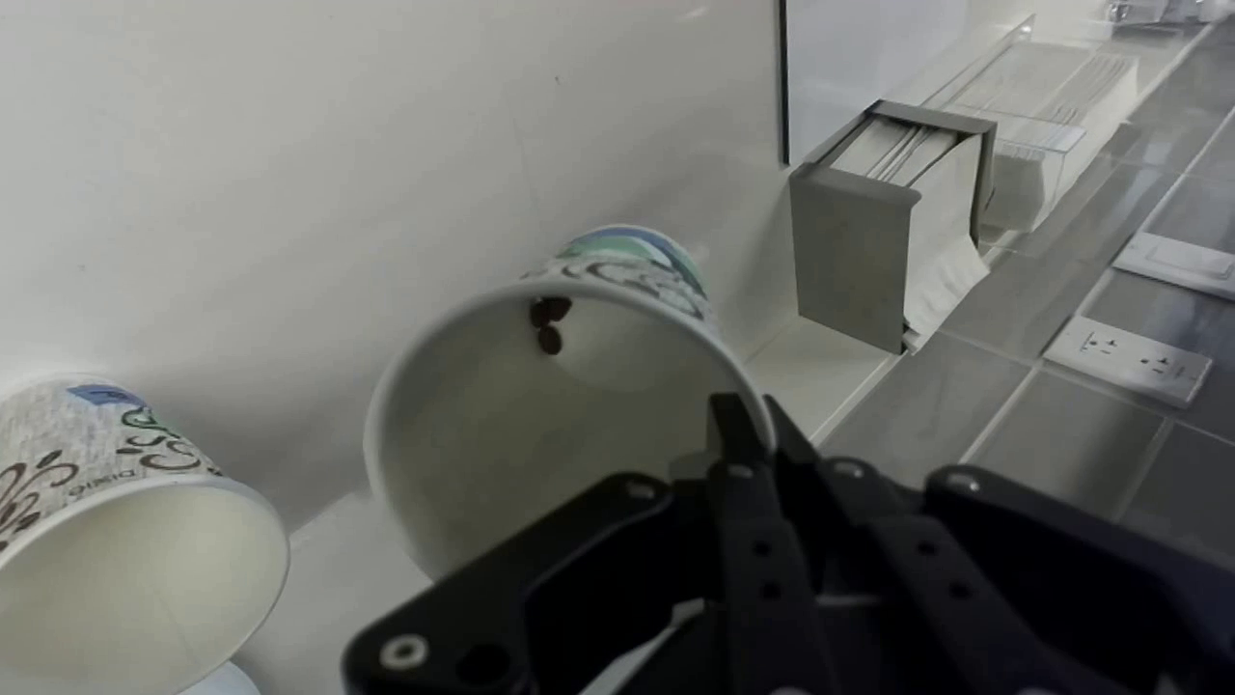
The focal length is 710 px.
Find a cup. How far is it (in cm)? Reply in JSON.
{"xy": [546, 392], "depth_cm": 21.7}
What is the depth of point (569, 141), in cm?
41.3
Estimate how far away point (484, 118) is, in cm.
36.8
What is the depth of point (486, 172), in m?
0.381
